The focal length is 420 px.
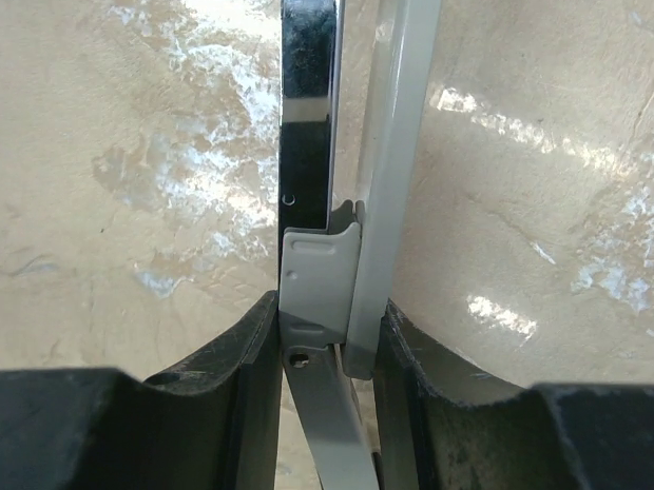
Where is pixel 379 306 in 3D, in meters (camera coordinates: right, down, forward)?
(0.014, 0.017, 0.114)

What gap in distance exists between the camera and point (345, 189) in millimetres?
175

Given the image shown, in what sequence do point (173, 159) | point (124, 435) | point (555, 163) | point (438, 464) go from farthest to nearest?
1. point (173, 159)
2. point (555, 163)
3. point (438, 464)
4. point (124, 435)

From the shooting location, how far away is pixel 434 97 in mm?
160

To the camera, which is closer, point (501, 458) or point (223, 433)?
point (501, 458)

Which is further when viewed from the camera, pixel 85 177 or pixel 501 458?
pixel 85 177

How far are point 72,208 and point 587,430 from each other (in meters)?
0.23

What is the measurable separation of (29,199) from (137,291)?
0.07 meters

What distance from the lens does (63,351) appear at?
0.23 m

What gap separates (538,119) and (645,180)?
0.04m

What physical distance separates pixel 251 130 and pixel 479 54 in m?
0.10

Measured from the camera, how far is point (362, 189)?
109 millimetres

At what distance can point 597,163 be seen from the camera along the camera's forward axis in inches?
6.01

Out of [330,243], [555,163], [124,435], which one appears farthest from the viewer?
[555,163]

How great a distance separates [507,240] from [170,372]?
13.7 cm

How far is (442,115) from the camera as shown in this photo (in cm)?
16.1

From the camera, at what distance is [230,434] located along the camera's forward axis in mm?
69

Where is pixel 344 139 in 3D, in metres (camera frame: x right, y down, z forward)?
(0.007, -0.043, 0.171)

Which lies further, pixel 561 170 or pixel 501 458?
pixel 561 170

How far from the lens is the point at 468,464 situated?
0.173ft

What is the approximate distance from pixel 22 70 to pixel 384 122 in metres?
0.19

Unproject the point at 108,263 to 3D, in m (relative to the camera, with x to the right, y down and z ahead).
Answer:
(-0.110, 0.010, 0.208)

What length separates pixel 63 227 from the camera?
209mm
